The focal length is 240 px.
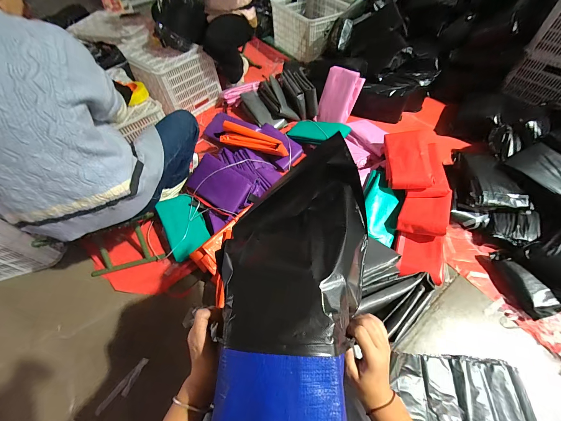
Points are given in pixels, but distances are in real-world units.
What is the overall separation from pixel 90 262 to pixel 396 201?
134.4cm

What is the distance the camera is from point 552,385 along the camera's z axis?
0.72 meters

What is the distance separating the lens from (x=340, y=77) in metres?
1.29

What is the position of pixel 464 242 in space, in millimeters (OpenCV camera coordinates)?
(775, 135, 1004)

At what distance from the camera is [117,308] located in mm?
924

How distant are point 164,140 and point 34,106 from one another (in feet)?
1.23

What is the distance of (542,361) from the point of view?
0.76 metres

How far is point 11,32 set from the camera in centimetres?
46.9

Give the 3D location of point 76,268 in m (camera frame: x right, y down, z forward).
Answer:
(-0.885, 0.252, 1.035)

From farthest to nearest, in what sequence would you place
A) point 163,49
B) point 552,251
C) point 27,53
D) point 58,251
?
1. point 163,49
2. point 58,251
3. point 552,251
4. point 27,53

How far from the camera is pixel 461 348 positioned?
2.610 feet

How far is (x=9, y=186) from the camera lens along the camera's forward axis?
0.54m

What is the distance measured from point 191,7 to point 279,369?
1.72m

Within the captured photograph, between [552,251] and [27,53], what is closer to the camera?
[27,53]

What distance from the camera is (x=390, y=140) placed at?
110.3 centimetres

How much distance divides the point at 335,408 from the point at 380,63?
6.113 feet

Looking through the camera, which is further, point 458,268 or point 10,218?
point 458,268

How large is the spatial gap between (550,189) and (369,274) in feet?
2.82

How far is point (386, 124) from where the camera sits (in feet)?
4.66

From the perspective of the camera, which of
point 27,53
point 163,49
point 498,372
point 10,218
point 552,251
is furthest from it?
point 163,49

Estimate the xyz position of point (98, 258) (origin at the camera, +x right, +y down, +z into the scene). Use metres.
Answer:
(-0.747, 0.197, 0.976)

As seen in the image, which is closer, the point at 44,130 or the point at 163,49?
the point at 44,130

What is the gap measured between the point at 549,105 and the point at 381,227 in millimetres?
1071
